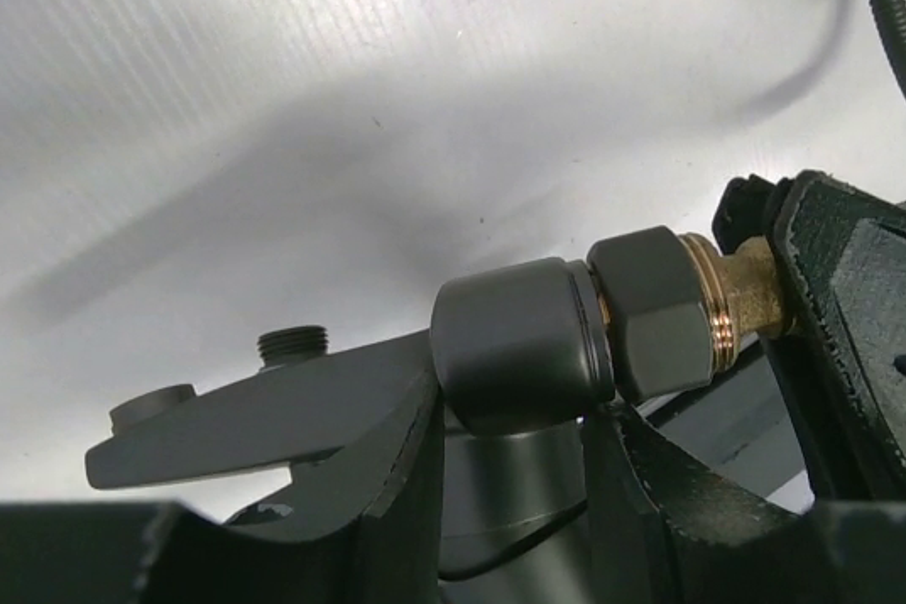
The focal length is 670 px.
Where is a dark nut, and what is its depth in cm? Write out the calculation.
Pixel: (649, 285)
Edge pixels: (635, 234), (672, 392)
Apparent span = √((672 - 635)² + (392 - 234)²) = 162 px
Actual span ≈ 3.0 cm
Distance from the camera = focal length · actual span / apparent span = 670 · 3.0 / 162 = 12.4 cm
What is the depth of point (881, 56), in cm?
34.0
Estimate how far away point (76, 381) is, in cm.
22.7
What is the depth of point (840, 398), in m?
0.124
